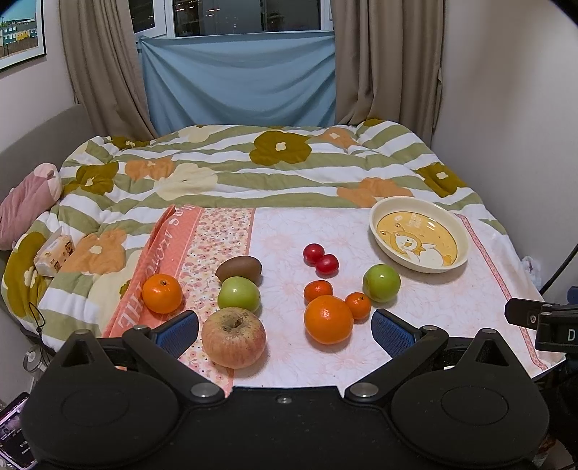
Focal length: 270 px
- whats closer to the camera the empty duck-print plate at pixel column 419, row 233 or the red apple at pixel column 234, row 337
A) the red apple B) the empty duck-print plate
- A
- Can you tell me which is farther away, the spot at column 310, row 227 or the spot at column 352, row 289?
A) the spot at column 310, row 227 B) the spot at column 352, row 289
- A
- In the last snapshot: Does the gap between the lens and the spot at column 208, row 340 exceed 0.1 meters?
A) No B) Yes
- B
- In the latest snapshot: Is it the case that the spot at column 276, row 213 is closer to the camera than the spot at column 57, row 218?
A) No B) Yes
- B
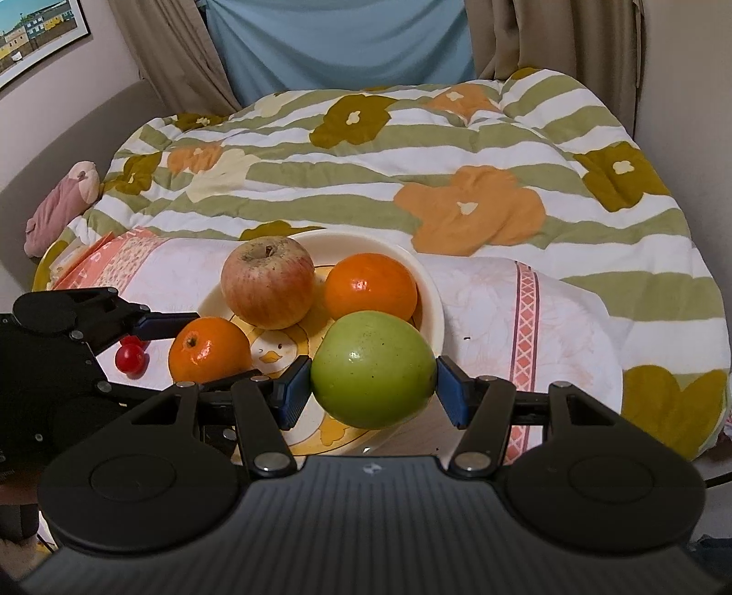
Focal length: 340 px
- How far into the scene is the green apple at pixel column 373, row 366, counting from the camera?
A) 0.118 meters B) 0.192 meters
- A
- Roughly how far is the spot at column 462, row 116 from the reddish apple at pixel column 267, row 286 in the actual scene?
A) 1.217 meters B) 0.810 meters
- B
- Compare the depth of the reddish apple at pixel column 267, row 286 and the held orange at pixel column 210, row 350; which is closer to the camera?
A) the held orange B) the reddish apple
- A
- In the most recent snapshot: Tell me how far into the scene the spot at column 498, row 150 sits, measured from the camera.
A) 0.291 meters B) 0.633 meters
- B
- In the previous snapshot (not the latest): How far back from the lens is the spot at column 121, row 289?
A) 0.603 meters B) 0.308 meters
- A
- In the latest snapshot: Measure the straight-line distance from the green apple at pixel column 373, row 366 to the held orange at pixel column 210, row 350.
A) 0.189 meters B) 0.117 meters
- B
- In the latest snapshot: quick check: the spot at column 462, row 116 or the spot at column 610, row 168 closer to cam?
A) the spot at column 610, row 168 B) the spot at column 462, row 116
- A
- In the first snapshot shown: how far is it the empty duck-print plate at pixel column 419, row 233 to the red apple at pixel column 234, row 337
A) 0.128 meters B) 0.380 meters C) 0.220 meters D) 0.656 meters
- B
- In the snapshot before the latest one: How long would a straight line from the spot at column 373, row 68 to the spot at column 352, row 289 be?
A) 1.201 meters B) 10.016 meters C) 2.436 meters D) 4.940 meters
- A
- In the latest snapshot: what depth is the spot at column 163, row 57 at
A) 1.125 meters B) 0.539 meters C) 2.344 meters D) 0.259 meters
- A
